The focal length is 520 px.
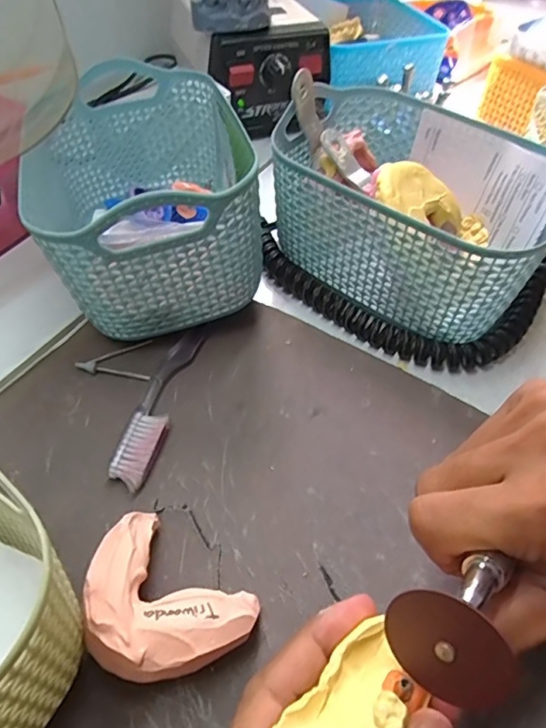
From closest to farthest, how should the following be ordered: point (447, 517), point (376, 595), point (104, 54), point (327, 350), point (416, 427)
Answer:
point (447, 517) < point (376, 595) < point (416, 427) < point (327, 350) < point (104, 54)

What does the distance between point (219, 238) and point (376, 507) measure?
0.490ft

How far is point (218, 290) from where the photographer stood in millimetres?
279

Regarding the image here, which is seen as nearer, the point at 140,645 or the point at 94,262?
the point at 140,645

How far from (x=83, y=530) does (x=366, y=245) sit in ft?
0.667

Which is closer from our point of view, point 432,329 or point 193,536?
point 193,536

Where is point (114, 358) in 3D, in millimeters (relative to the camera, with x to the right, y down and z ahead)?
(-90, -3, 294)

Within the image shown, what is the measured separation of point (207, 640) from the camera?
0.610 ft

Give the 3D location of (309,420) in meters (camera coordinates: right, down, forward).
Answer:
(0.019, 0.030, 0.277)

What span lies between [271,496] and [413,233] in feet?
0.484

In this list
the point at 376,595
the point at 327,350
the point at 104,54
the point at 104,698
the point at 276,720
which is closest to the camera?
the point at 276,720

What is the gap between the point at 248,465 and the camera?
0.258m

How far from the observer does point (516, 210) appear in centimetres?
32.4

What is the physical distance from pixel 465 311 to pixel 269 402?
11.6cm

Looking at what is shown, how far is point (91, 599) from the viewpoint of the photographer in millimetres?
186

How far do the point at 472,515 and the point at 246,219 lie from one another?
0.170m

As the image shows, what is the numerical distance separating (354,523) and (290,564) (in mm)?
35

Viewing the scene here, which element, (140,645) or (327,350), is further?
(327,350)

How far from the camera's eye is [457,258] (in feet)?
0.839

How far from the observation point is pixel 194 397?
28.1cm

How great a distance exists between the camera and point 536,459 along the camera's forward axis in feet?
0.540

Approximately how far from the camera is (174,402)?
0.278 meters

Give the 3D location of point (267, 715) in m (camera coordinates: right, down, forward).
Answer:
(-0.002, 0.098, 0.146)
